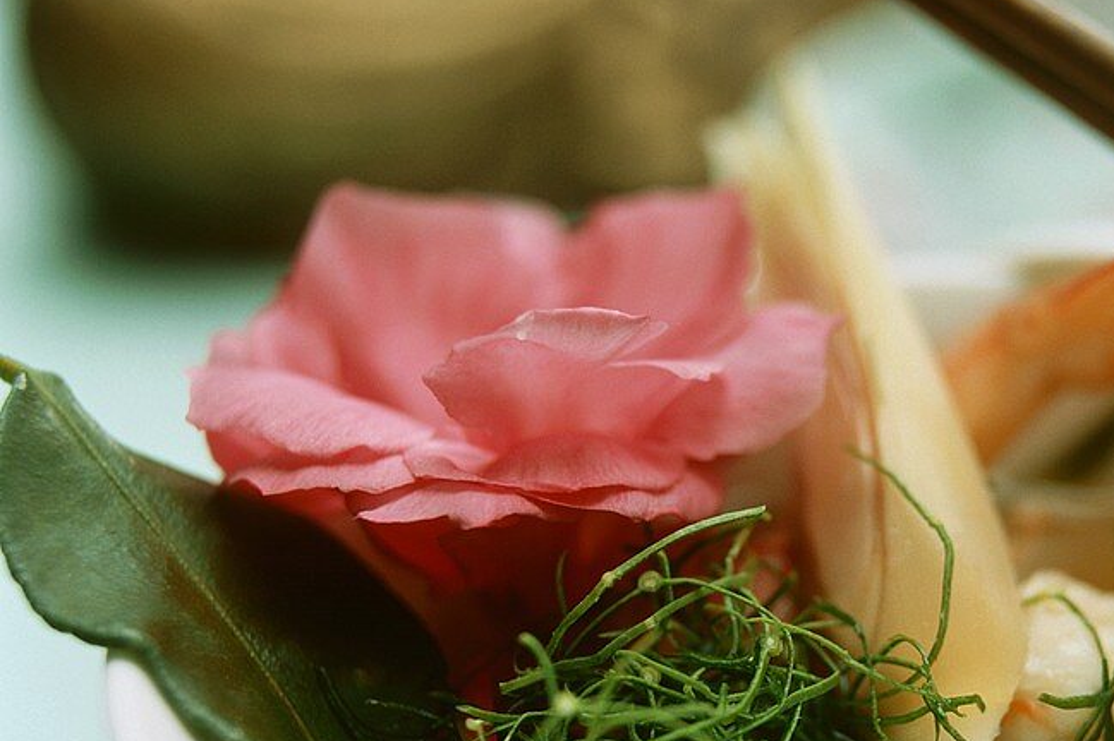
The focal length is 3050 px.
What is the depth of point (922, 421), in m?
0.280
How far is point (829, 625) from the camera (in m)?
0.269
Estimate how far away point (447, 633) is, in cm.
26.9
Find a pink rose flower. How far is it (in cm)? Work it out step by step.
Position in the image: (508, 388)
Edge pixels: (203, 427), (826, 343)
Size in the image = sqrt((826 - 203)^2 + (427 - 343)^2) = 629 px
Real size: about 5.4 cm
Distance from the camera = focal length * real size / size in the image = 3050 * 5.4 / 629 = 26.2 cm
